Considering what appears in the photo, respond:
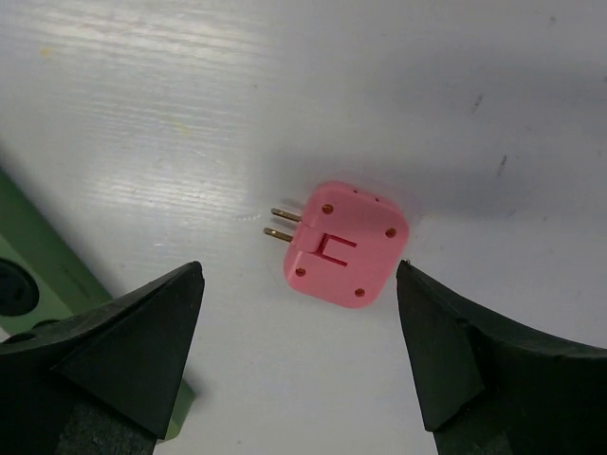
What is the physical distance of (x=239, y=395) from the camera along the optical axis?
0.872 ft

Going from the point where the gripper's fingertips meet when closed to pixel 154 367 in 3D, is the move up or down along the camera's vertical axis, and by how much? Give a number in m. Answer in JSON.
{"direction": "down", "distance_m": 0.022}

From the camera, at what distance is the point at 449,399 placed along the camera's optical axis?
0.09 metres

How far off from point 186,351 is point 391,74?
0.502ft

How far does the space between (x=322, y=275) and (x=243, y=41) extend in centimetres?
12.6

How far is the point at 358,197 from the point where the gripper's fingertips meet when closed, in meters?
0.06

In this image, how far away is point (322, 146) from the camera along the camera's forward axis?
19.5 cm

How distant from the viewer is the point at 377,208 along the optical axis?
0.626ft

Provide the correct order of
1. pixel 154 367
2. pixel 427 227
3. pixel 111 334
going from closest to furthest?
pixel 111 334, pixel 154 367, pixel 427 227

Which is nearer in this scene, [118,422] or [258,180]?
[118,422]

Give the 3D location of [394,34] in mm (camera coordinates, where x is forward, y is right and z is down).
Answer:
(174, 39, -90)

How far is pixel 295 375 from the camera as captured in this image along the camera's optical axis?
257 mm

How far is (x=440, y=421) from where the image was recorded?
0.10 meters

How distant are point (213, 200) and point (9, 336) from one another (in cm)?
17.5

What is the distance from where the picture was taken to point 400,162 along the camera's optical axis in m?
0.20

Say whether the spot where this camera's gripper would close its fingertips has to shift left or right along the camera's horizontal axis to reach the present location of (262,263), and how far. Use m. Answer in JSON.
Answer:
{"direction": "left", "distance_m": 0.024}

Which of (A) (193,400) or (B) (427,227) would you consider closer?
(B) (427,227)

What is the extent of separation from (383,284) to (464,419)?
0.418 feet

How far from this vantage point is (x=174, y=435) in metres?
0.24

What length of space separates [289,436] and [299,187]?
19.8 cm

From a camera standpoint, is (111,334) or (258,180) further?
(258,180)

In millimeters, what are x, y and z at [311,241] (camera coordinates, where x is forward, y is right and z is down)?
(200, 0, 8)

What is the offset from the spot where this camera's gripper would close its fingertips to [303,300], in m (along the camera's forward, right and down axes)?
(0.084, 0.000, 0.028)

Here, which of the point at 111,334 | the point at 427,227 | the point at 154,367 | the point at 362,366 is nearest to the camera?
the point at 111,334

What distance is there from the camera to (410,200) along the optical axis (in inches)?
8.11

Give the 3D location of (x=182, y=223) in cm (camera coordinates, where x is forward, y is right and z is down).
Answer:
(21.4, -7.4, -0.1)

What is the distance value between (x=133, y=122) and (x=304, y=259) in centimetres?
11.5
